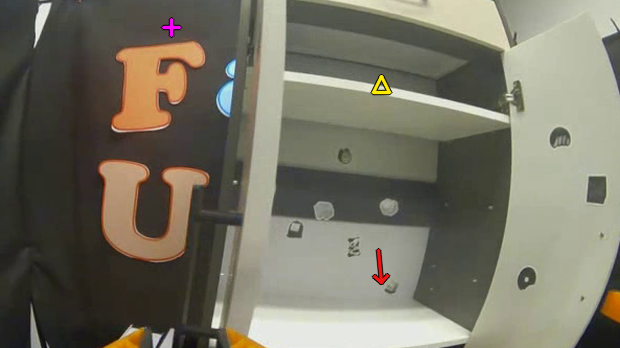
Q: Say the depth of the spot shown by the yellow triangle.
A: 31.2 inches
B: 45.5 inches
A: A
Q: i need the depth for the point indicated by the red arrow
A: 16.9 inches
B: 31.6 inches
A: B
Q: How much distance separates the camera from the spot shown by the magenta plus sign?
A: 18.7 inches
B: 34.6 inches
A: B
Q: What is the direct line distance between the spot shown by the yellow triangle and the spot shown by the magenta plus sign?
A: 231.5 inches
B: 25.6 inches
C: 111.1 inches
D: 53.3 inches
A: B
